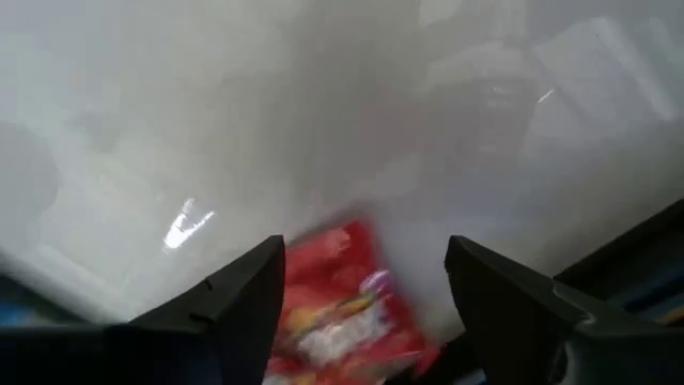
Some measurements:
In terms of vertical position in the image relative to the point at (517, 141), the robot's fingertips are further down.
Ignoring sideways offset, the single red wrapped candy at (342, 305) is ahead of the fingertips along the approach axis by 0.019 meters.
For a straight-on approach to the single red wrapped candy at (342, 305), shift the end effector 0.010 meters to the left and 0.036 meters down.
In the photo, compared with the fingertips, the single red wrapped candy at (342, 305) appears lower.
